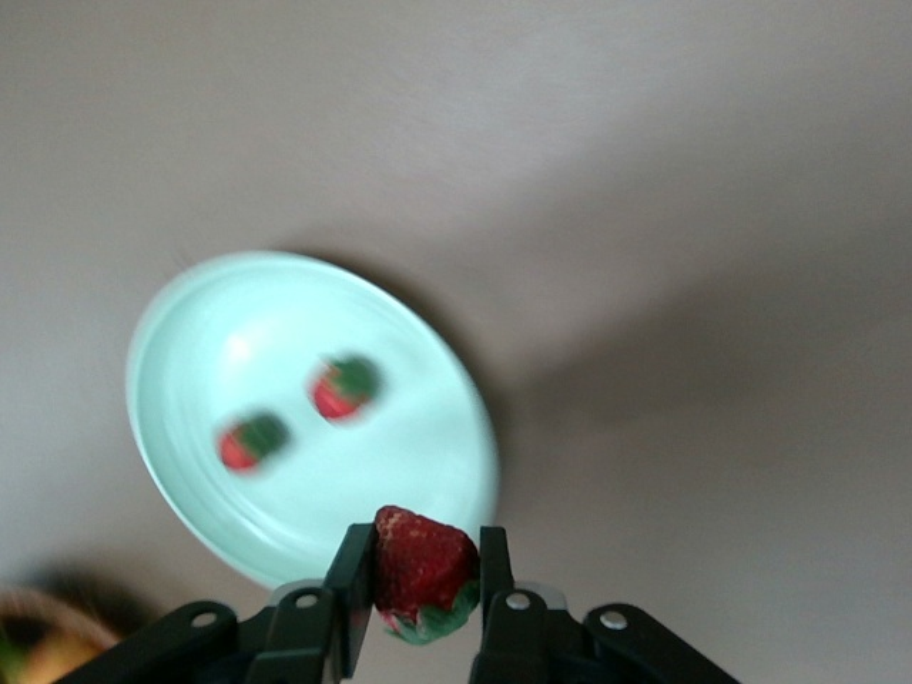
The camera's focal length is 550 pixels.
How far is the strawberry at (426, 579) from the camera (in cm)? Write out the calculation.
Actual size ≈ 3.1 cm
Edges: (426, 517), (426, 641)
Size in pixels = 641 - 517 = 124 px
Depth = focal length * actual size / size in pixels = 550 * 3.1 / 124 = 13.8 cm
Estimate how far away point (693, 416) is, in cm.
25.3
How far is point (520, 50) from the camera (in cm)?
21.9
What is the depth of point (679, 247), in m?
0.231
